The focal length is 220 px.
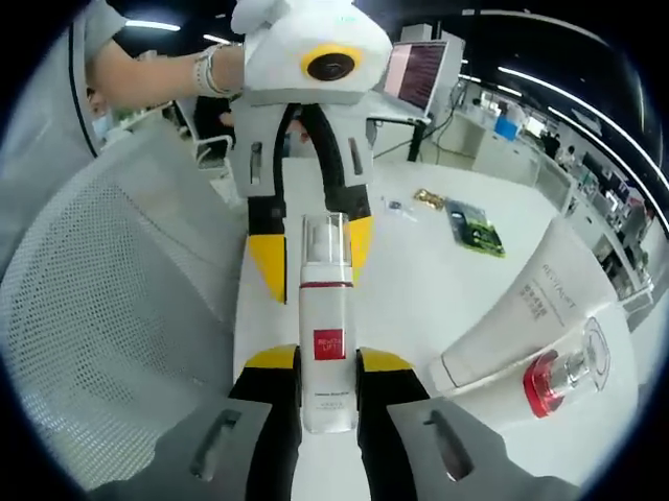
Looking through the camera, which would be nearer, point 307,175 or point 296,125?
point 296,125

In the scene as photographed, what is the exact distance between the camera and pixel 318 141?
0.456ft

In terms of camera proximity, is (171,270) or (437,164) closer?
(171,270)

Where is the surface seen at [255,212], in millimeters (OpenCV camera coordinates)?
(-44, -23, 122)

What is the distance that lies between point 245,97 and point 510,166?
268.3 cm

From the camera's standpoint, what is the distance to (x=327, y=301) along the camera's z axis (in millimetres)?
105

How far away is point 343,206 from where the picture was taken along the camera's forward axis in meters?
0.143

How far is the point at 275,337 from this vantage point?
20.8cm

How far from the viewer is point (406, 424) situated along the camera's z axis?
48 mm

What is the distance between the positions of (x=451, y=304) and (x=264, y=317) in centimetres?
22.5

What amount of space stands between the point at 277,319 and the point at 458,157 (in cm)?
362.8

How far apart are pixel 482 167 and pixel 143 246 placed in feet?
10.068

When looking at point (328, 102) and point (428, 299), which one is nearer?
point (328, 102)

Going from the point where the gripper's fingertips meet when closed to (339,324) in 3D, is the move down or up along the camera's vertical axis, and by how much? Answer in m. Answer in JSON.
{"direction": "up", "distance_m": 0.021}

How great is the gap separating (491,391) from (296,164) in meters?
0.523

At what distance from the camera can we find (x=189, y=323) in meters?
0.178

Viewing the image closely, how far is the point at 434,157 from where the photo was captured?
2.587 m

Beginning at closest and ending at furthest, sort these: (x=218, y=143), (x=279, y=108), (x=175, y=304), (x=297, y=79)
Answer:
(x=297, y=79)
(x=279, y=108)
(x=175, y=304)
(x=218, y=143)

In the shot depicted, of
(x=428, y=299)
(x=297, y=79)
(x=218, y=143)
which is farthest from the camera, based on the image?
(x=218, y=143)

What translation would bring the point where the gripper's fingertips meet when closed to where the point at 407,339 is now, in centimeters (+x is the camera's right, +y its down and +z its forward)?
(7.0, 3.9, 8.7)

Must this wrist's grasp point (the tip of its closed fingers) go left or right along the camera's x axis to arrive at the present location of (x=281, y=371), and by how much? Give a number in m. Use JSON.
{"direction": "left", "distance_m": 0.032}

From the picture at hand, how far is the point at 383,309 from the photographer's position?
24.1 cm

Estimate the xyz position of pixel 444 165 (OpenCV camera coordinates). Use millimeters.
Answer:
(1464, -1112, 2438)

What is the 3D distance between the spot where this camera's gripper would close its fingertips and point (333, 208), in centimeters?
8.7

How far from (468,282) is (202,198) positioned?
1.255 ft

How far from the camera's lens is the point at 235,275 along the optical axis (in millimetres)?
272

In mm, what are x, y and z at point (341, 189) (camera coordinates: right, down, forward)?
(7, -41, 141)
